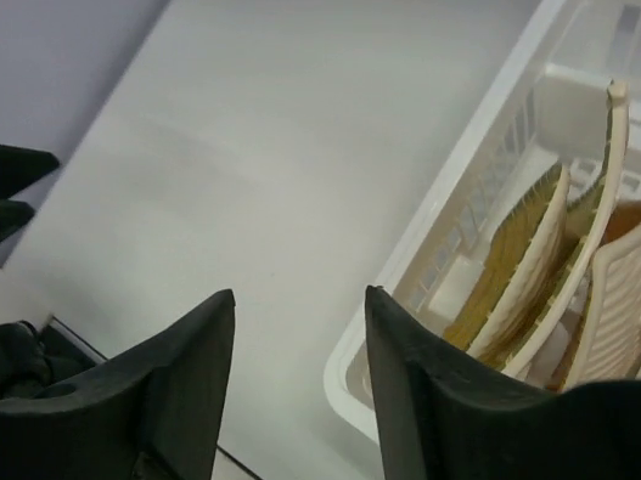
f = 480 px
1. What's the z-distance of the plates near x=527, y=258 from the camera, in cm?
25.3 cm
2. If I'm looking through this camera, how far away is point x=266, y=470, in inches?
18.9 in
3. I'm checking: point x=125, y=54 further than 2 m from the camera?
no
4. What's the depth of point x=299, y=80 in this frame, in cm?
62.8 cm
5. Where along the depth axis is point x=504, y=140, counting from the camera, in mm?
396 mm
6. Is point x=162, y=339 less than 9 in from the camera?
yes
